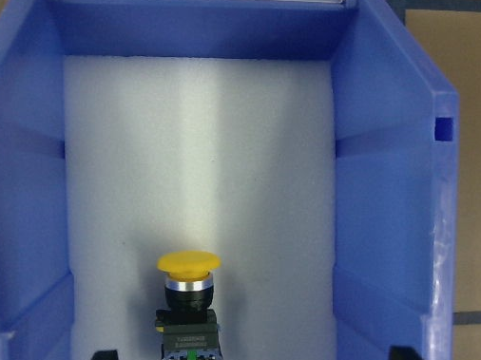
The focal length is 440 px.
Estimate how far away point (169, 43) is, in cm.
27.0
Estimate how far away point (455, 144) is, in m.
0.187
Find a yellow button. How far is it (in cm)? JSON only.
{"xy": [190, 265], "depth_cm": 25.3}
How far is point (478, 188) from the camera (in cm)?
33.0
